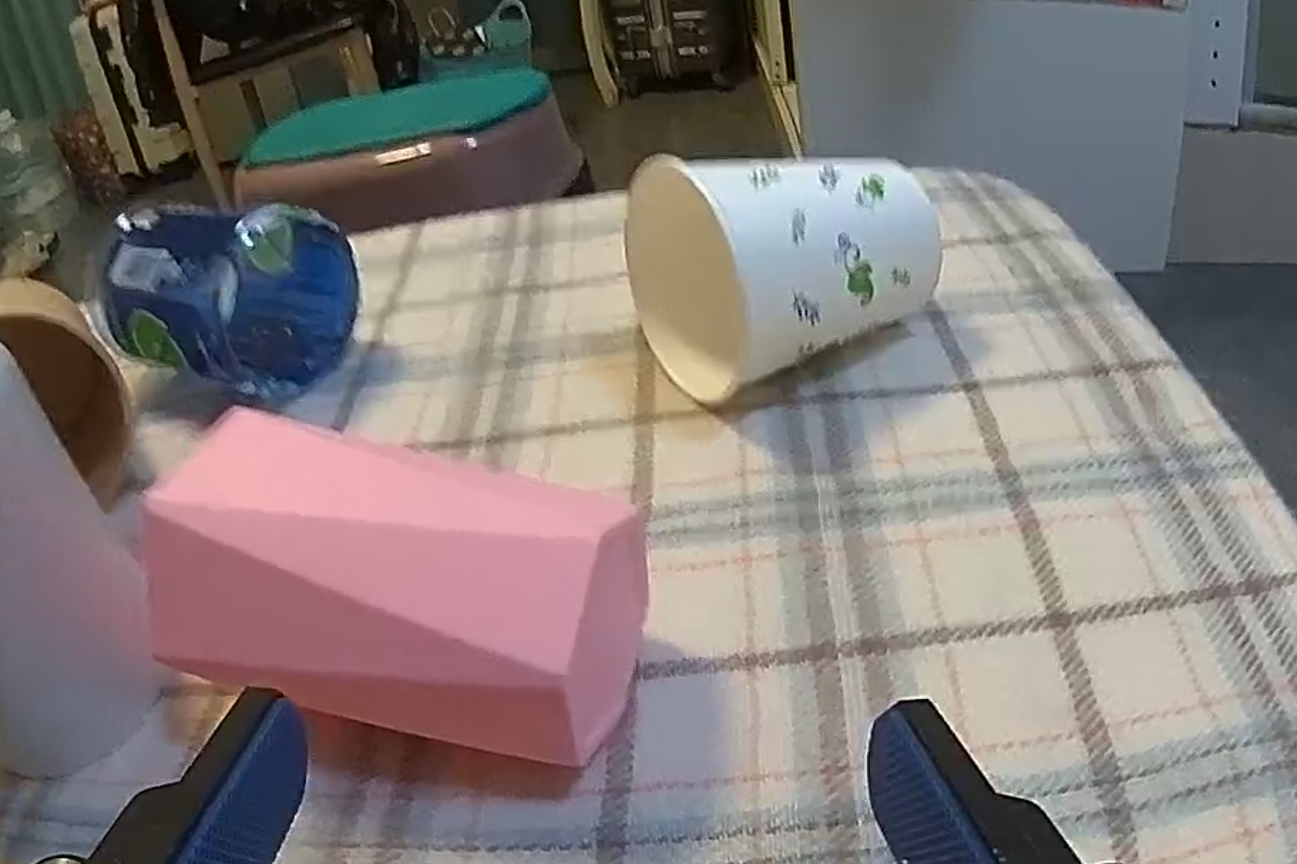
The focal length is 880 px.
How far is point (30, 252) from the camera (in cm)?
214.5
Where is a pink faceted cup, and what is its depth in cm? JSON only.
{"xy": [400, 582], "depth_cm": 15.4}
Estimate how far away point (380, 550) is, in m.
0.16
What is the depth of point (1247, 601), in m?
0.17
